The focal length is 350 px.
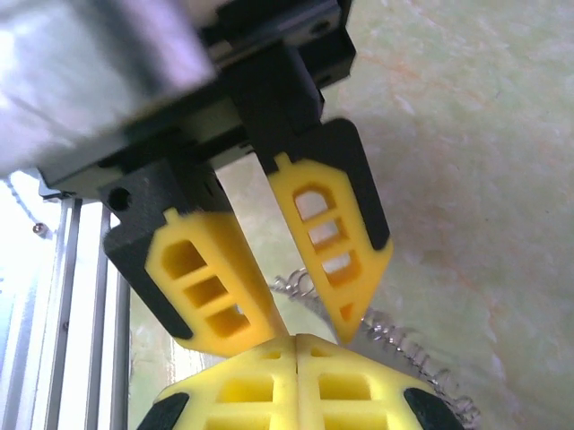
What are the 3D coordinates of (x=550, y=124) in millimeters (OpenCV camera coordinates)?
(234, -82, 310)

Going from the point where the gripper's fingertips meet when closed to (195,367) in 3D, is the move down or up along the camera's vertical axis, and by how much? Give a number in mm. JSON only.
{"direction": "down", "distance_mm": 74}

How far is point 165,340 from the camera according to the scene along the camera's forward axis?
26.3 centimetres

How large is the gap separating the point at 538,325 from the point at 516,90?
8.62 inches

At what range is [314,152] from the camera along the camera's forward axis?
9.0 cm

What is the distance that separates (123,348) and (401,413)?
26.4 cm

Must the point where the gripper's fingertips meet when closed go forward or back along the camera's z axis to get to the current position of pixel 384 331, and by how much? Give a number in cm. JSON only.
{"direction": "forward", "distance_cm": 15.7}

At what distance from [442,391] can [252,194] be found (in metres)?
0.21

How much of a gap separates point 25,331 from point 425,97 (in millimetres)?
407

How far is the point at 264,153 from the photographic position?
0.09 m

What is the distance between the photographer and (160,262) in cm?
9.3

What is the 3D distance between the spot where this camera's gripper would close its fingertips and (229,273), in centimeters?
2.8

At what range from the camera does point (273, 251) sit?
285mm

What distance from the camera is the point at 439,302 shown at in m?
0.26

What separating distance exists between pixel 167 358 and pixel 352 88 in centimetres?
29.7

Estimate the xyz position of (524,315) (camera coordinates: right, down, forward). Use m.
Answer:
(0.166, 0.071, 0.244)

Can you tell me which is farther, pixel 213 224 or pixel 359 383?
pixel 213 224

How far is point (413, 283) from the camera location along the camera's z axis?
0.26 metres

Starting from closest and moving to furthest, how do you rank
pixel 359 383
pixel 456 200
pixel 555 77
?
pixel 359 383 → pixel 456 200 → pixel 555 77

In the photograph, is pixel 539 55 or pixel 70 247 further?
pixel 539 55

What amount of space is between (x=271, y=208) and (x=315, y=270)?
0.20 meters

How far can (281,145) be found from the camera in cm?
8.8

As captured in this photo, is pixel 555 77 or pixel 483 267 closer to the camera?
pixel 483 267

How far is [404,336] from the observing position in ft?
0.81

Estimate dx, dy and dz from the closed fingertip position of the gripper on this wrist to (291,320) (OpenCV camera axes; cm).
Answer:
(0.0, 4.1, 16.7)

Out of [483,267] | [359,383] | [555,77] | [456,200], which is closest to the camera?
[359,383]

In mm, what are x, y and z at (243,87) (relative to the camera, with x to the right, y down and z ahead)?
(-11, -31, 85)
